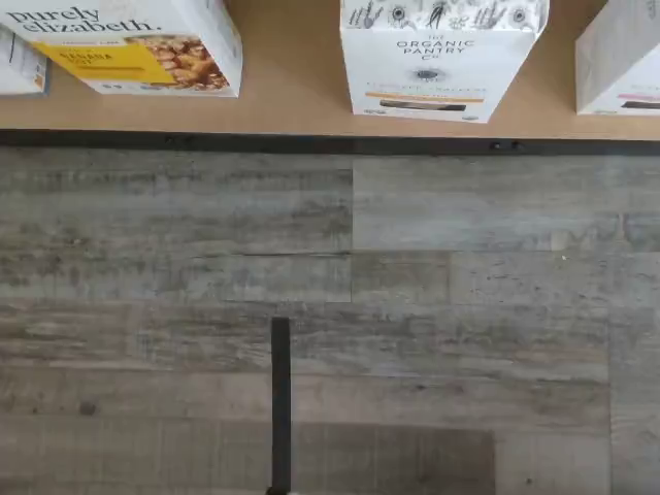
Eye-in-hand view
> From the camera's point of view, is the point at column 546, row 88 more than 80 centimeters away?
Nope
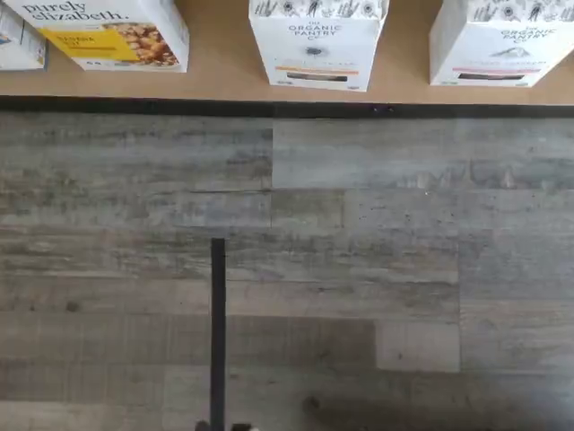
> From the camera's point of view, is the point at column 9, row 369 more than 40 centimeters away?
Yep
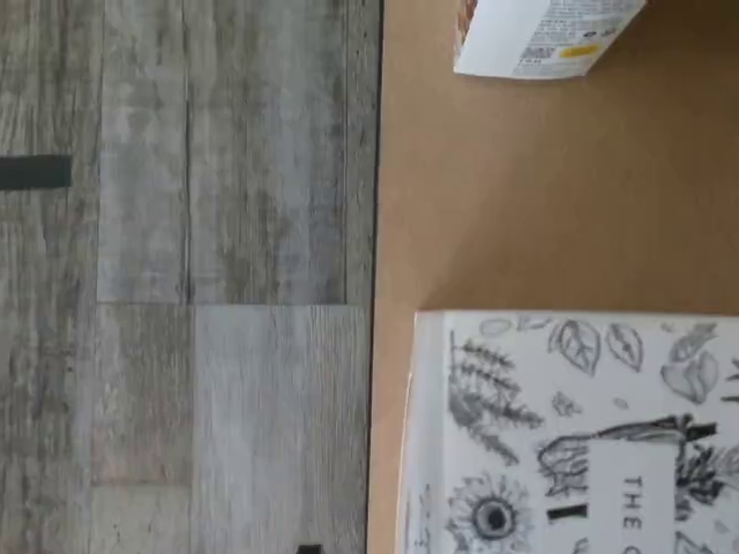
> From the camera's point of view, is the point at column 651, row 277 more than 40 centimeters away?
Nope
